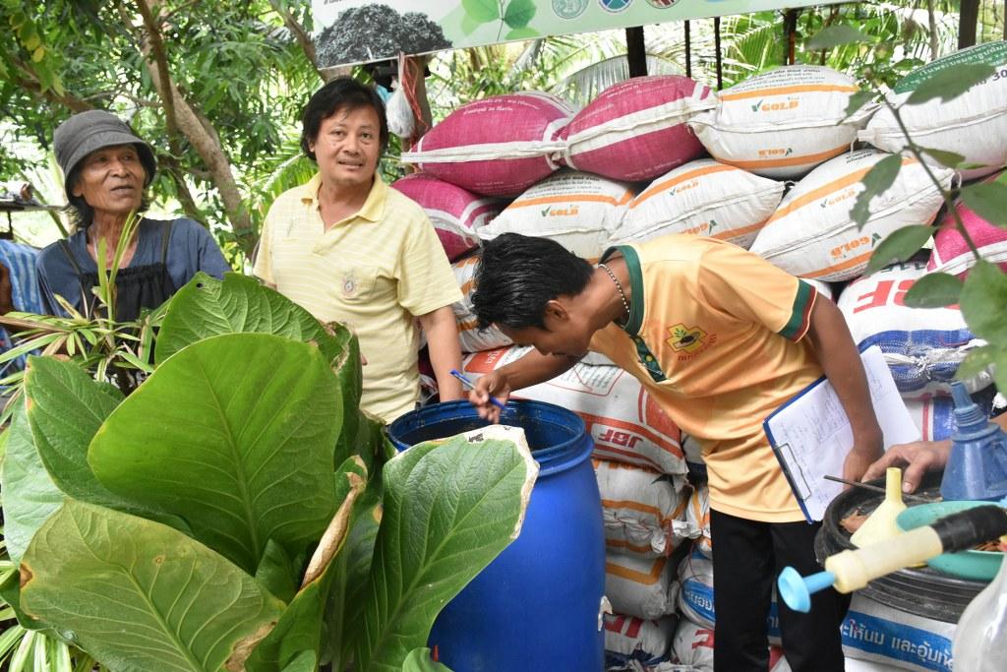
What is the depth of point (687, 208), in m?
2.010
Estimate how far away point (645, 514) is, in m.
2.105
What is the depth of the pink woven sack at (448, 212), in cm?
233.2
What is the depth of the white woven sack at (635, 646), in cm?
225.6
